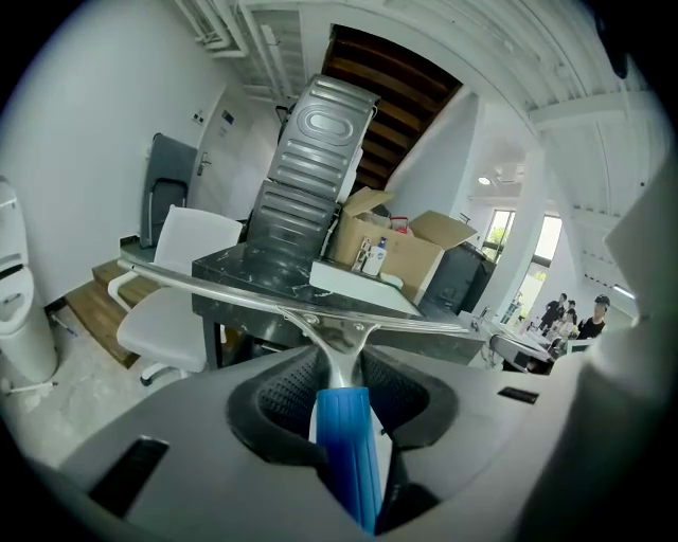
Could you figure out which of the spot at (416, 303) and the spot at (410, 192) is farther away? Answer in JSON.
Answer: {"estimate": "spot at (410, 192)"}
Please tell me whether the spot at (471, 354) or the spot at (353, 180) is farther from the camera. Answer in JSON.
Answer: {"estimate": "spot at (353, 180)"}
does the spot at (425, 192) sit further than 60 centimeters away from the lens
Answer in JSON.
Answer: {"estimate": true}
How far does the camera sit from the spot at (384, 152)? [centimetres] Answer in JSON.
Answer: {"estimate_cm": 189.1}
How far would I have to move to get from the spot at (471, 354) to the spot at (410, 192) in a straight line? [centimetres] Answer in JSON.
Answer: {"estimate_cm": 184.6}
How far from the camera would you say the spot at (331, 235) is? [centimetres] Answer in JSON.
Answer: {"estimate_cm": 109.6}
